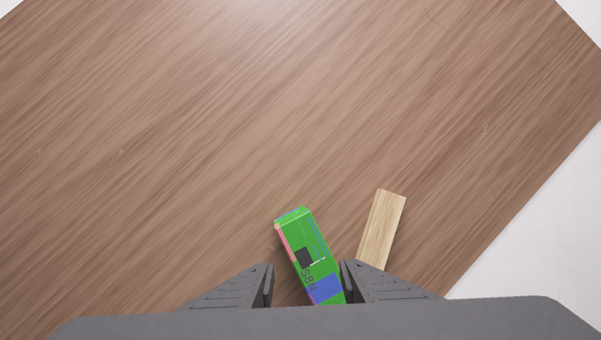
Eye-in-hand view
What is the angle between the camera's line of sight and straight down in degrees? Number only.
6
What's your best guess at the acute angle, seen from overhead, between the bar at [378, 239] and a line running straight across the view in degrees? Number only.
71
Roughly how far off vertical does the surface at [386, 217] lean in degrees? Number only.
90
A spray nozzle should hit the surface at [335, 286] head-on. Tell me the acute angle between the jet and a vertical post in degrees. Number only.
0
